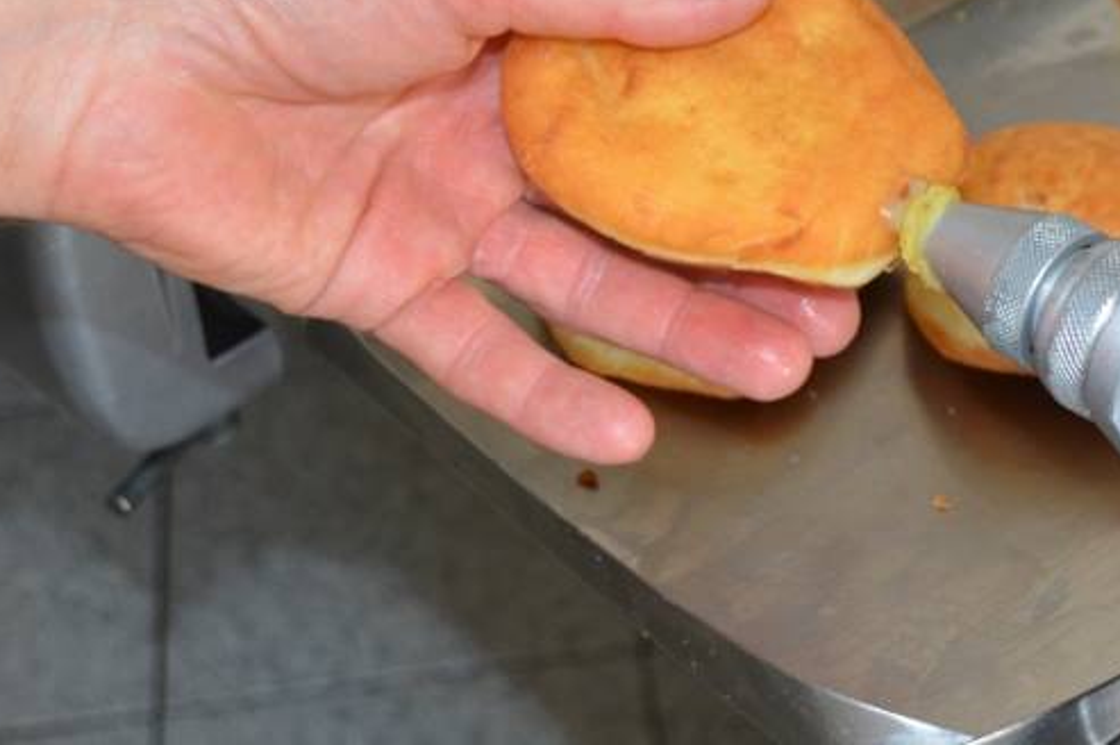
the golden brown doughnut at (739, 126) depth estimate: 77.2 cm
